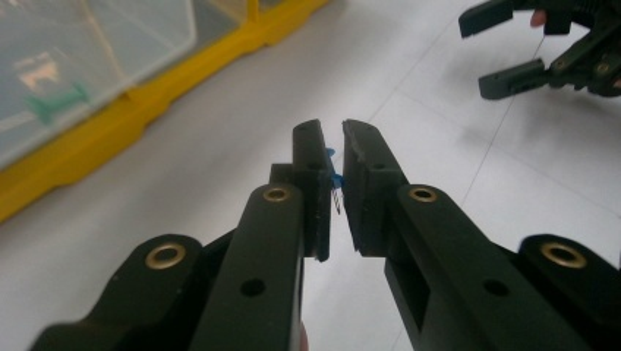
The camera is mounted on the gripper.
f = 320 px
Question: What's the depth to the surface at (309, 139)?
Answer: Close to 0.10 metres.

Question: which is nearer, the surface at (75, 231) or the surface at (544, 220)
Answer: The surface at (75, 231) is nearer.

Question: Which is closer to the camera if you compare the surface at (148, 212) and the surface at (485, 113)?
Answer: The surface at (148, 212), it seems.

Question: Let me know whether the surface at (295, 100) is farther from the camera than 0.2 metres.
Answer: Yep.

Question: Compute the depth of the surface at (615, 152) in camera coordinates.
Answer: Its depth is about 0.28 metres.

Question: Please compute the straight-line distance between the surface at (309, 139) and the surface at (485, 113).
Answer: 0.25 metres

